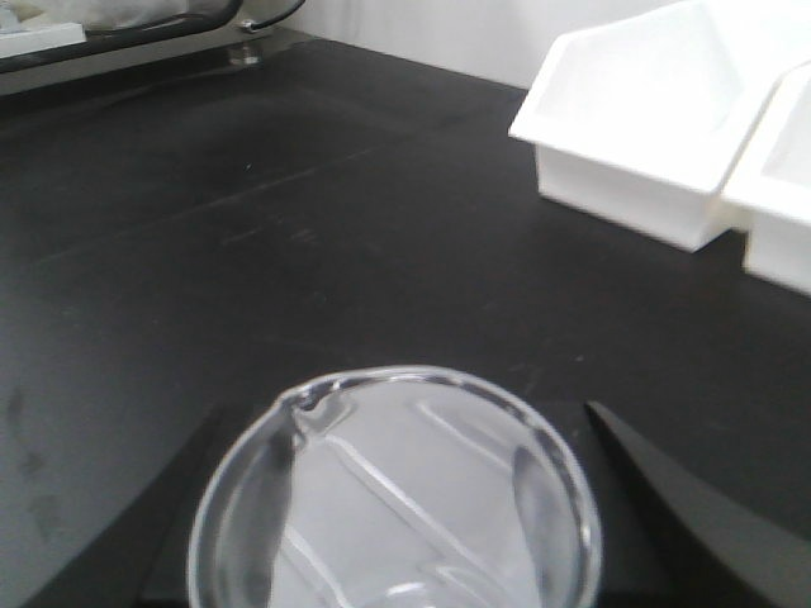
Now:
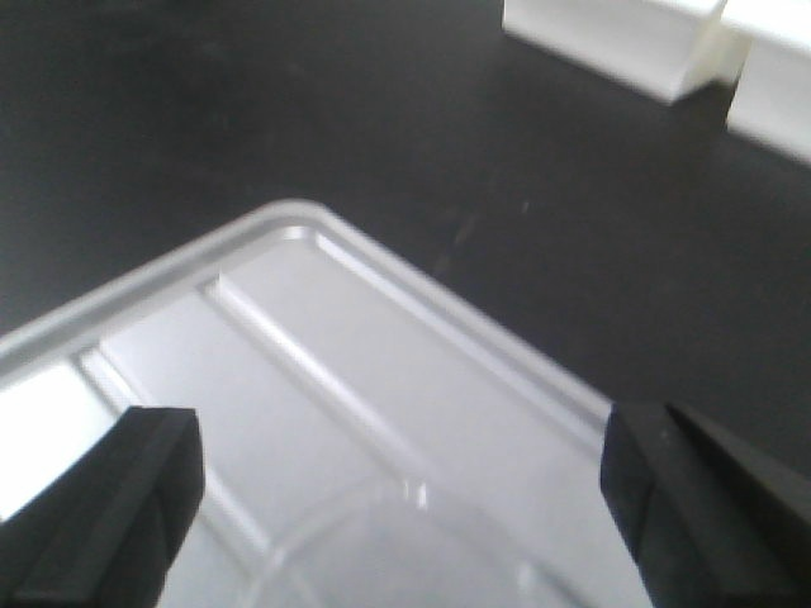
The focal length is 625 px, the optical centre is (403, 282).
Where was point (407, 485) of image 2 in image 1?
out of view
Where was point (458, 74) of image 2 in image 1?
[506, 237]
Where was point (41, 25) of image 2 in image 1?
[167, 226]
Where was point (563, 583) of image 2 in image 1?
out of view
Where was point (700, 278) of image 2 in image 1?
[735, 413]
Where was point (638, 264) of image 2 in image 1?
[680, 403]
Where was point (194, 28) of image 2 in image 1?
[287, 217]
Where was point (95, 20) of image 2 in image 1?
[208, 218]
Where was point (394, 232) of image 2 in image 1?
hidden
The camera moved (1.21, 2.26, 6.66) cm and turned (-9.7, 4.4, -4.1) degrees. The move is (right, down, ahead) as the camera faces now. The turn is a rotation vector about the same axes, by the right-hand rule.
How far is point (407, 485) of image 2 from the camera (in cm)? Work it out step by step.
Match in image 1: out of view, so can't triangulate
Estimated depth ~ 17.5 cm
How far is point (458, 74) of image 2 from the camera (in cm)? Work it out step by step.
Match in image 1: (506, 237)
Lens distortion: small
With the camera's turn undone = (506, 237) rotated by (9.7, -4.4, 4.1) degrees = (466, 135)
Parallax in y = 135 - 74 = 61 px
Pixels from centre = 135 - 282 = -147 px
Depth = (focal length * move down - pixels from centre * move ahead) / parallax = (625 * 2.26 - (-147) * 6.66) / 61 = (1412.5 - (-979.02)) / 61 = 2391.52 / 61 = 39.2 cm
